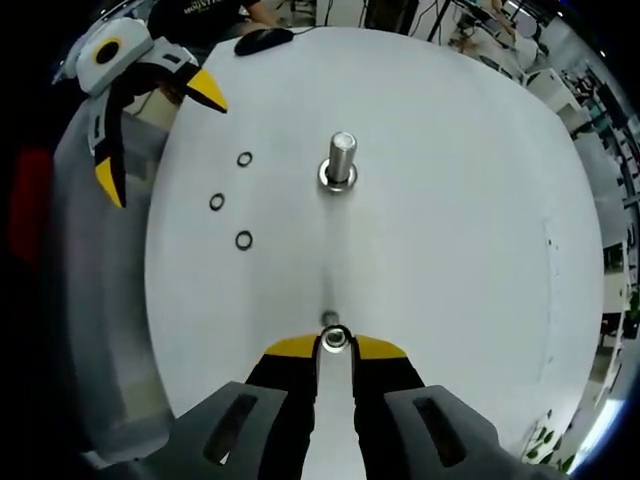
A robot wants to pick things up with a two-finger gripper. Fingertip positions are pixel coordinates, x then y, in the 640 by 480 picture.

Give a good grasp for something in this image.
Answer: [[315, 160], [364, 168]]

